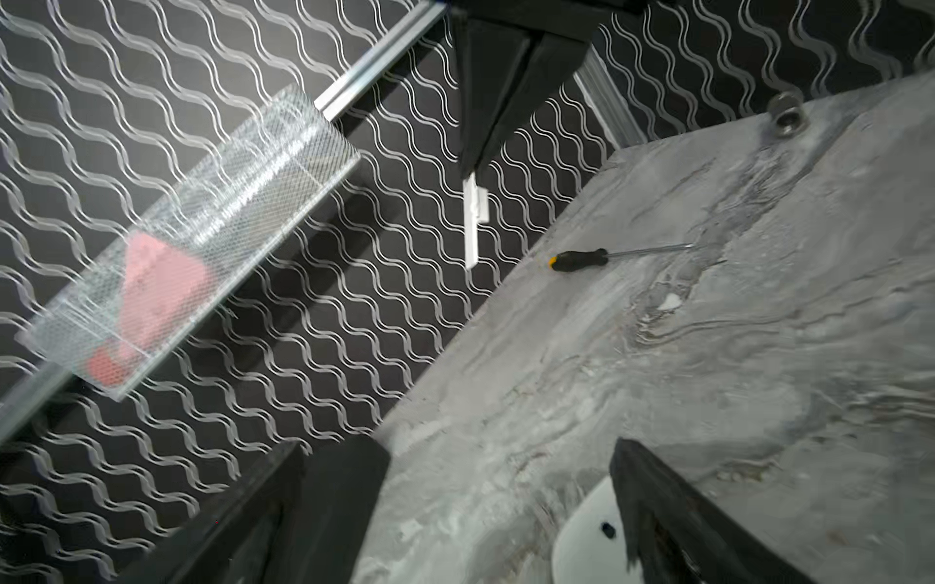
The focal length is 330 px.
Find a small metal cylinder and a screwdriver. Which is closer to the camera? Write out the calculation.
Small metal cylinder: at (787, 114), depth ≈ 36.3 cm
Screwdriver: at (570, 260), depth ≈ 46.4 cm
Comparison: 36.3 < 46.4
Closer to the camera: small metal cylinder
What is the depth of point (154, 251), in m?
0.370
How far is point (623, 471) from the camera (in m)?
0.091
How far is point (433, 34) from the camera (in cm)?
56.2
